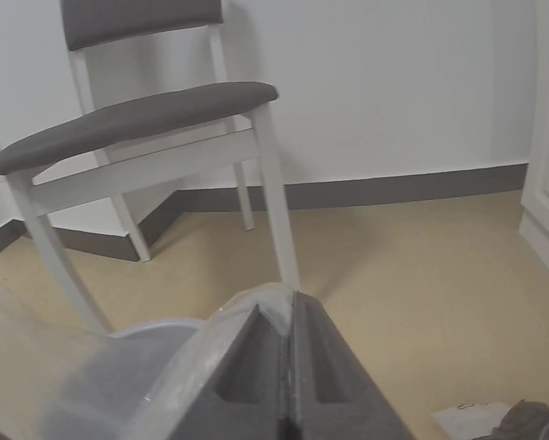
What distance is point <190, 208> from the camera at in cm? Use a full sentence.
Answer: From the lens, point <190, 208> is about 97.9 cm away.
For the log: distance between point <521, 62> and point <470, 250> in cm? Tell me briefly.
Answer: Straight-line distance, point <521, 62> to point <470, 250>: 55.1 cm.
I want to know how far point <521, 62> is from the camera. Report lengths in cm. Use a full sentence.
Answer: The photo places point <521, 62> at a depth of 48.9 cm.
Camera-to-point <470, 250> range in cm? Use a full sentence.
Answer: From the viewpoint of this photo, point <470, 250> is 56.9 cm away.
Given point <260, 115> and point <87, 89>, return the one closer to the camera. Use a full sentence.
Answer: The nearer to the camera, of point <260, 115> and point <87, 89>, is point <260, 115>.
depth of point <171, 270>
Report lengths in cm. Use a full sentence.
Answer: From the viewpoint of this photo, point <171, 270> is 72.9 cm away.
